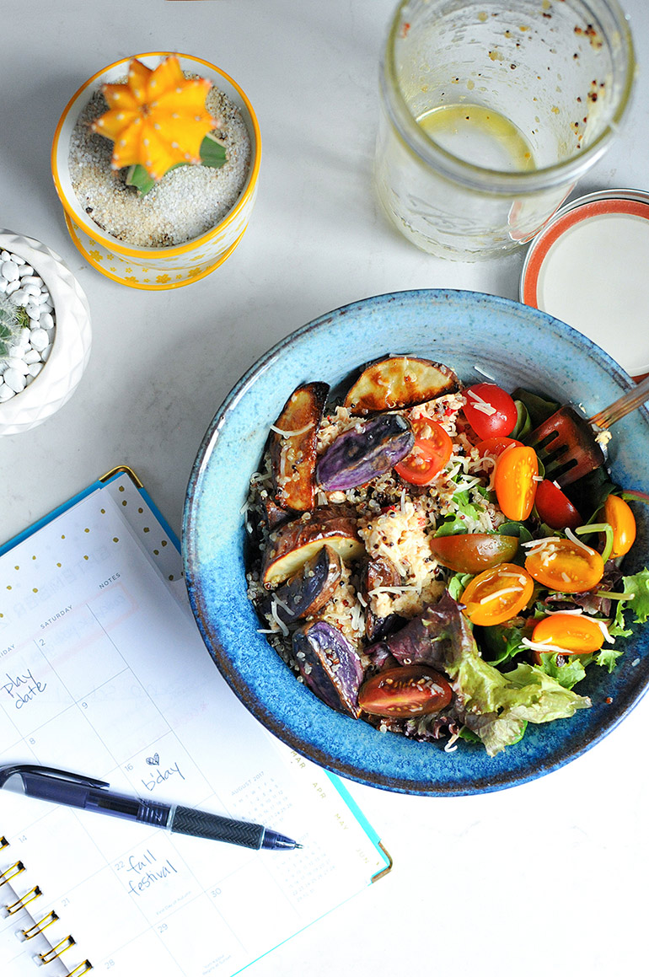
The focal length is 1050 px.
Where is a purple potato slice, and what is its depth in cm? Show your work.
Pixel: (329, 667)
Edges: (307, 625), (356, 718)
Apparent size = sqrt((356 - 307)**2 + (718 - 625)**2) = 105 px
Actual size ~ 4.3 cm
Depth = focal length * actual size / apparent size = 1050 * 4.3 / 105 = 43.0 cm
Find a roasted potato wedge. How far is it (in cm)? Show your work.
Pixel: (297, 447)
Edges: (288, 508), (307, 383)
Apparent size = sqrt((307 - 288)**2 + (508 - 383)**2) = 126 px
Actual size ~ 5.2 cm
Depth = focal length * actual size / apparent size = 1050 * 5.2 / 126 = 43.3 cm
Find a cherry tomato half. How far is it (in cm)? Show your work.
Pixel: (404, 692)
Edges: (359, 695), (451, 689)
Apparent size = sqrt((451 - 359)**2 + (695 - 689)**2) = 92 px
Actual size ~ 3.7 cm
Depth = focal length * actual size / apparent size = 1050 * 3.7 / 92 = 42.2 cm
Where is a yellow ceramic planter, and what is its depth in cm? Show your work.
Pixel: (153, 258)
Edges: (152, 53), (155, 289)
Apparent size = sqrt((155 - 152)**2 + (289 - 53)**2) = 236 px
Actual size ~ 10.1 cm
Depth = focal length * actual size / apparent size = 1050 * 10.1 / 236 = 44.9 cm
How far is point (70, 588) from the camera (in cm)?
48.5
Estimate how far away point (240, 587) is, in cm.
44.0
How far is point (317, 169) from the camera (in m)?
0.490
